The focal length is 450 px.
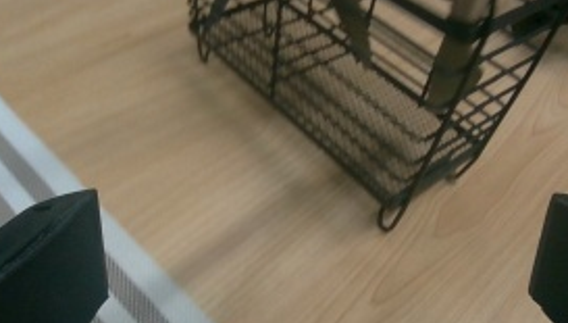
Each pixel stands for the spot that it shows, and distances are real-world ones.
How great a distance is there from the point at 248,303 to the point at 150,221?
2.91 inches

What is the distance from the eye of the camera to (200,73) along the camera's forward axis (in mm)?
344

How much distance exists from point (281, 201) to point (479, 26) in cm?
14.2

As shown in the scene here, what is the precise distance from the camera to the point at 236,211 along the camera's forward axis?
25.9 cm

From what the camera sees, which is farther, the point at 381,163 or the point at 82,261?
the point at 381,163

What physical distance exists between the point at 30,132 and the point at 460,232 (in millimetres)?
275

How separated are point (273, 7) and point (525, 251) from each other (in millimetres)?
286

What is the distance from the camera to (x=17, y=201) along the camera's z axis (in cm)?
25.3

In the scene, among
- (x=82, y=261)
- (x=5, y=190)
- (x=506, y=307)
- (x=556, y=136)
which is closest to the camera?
(x=82, y=261)

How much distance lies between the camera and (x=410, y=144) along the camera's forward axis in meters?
0.305

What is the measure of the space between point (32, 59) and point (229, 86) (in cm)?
15.3

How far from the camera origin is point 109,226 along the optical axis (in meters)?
0.246

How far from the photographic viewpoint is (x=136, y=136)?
0.296 m

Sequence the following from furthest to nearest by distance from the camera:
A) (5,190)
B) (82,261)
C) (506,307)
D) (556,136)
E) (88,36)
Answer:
(88,36) > (556,136) > (5,190) > (506,307) > (82,261)

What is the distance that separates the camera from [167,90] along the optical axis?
32.9 cm

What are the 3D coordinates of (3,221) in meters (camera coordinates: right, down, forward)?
(-0.155, 0.033, 0.243)

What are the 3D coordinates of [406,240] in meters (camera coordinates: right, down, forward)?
(0.069, 0.045, 0.252)

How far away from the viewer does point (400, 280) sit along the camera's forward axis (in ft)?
0.770

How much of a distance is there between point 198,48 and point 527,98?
253mm

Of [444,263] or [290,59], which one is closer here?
[444,263]

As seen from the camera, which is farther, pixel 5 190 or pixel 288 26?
pixel 288 26

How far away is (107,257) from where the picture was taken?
233mm

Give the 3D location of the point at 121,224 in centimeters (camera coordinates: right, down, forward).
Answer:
(-9.0, 3.5, 24.8)
